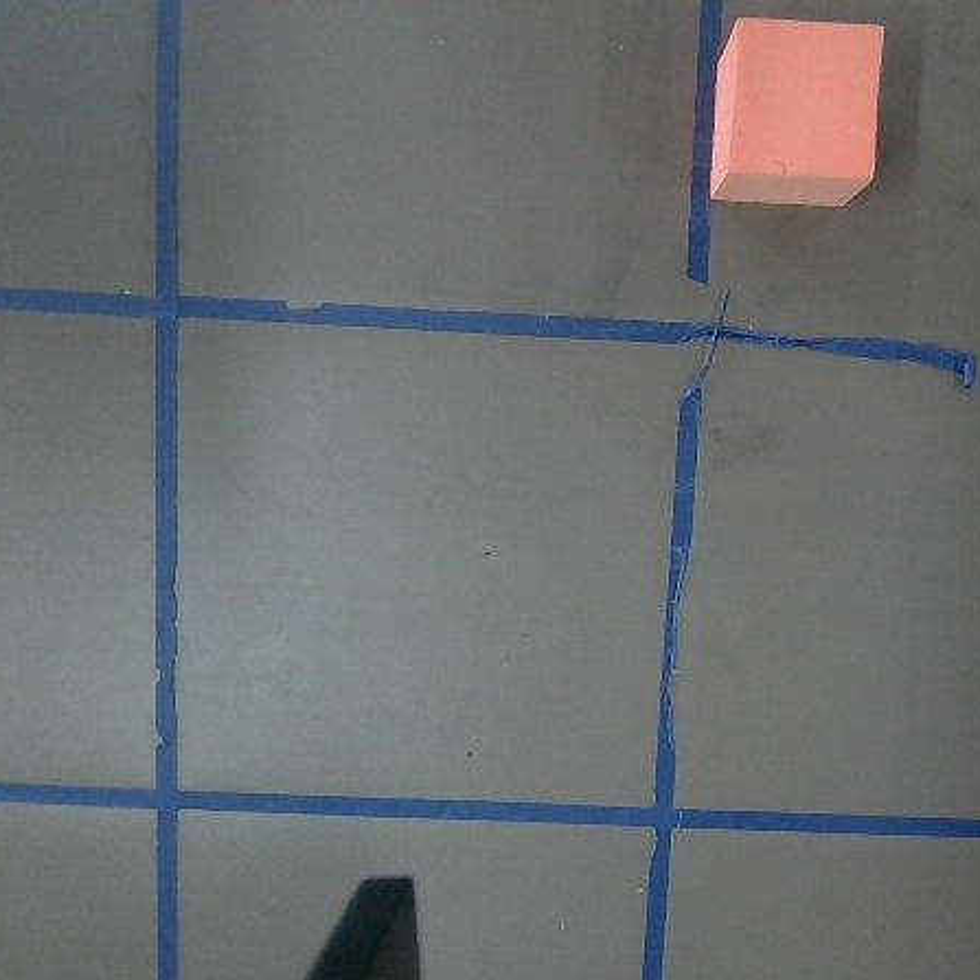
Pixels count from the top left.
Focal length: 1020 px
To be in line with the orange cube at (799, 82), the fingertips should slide 0.05 metres right.
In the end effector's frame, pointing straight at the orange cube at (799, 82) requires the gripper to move up.
